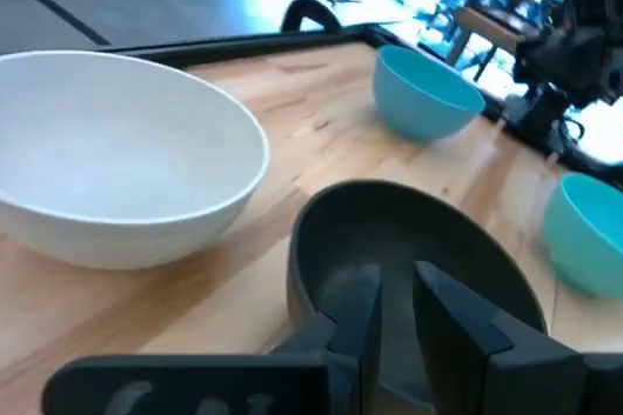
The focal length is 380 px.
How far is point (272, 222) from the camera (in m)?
0.293
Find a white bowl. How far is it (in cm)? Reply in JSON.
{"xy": [125, 151], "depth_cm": 25.8}
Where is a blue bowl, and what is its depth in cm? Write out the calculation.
Location: (430, 102)
Edge pixels: (374, 76), (468, 122)
Apparent span = sqrt((468 - 374)^2 + (122 - 76)^2) = 105 px
Actual span: about 12.5 cm
Distance from the camera = focal length * actual span / apparent span = 380 * 12.5 / 105 = 45.2 cm
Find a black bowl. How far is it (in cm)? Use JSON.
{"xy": [373, 221], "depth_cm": 25.9}
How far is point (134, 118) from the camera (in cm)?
25.5
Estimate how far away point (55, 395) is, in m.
0.036
